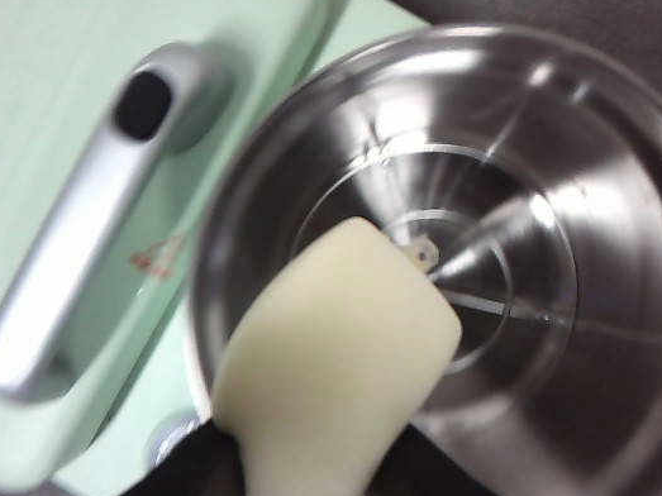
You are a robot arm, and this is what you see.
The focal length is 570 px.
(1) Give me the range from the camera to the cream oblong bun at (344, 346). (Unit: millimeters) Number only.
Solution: 101
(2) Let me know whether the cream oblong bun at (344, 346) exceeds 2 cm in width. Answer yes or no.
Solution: Yes
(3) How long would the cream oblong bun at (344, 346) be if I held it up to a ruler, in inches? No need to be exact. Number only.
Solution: 2
